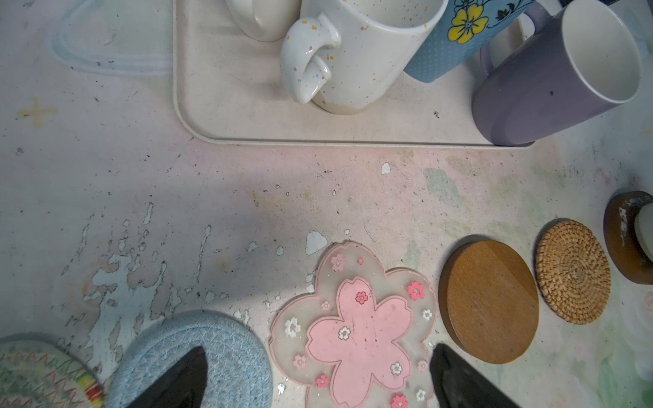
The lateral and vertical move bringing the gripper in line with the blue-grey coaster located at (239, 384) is 59 mm to the left and 94 mm down.
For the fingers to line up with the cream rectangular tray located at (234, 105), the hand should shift 72 mm to the left.
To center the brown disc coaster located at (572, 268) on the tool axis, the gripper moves 290 mm to the right and 73 mm down.
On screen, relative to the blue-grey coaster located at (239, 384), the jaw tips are higher.
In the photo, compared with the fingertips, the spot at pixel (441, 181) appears higher.
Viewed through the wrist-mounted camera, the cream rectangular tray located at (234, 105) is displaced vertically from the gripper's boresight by 81 mm up.
